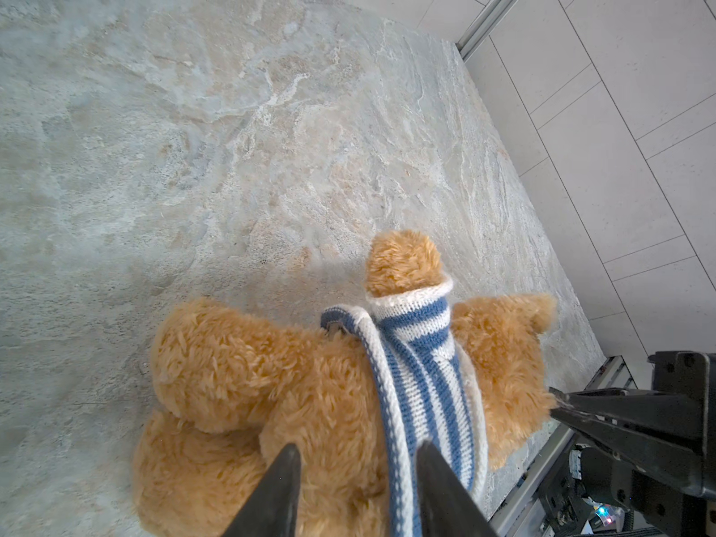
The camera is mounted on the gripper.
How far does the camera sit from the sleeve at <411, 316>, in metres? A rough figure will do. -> 0.15 m
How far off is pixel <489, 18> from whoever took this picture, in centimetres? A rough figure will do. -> 68 cm
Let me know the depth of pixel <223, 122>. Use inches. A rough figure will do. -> 12 in
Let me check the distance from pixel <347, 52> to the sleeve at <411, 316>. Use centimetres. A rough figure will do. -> 46 cm
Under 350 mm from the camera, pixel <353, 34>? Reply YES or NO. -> NO
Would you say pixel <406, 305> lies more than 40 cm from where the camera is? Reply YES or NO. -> NO
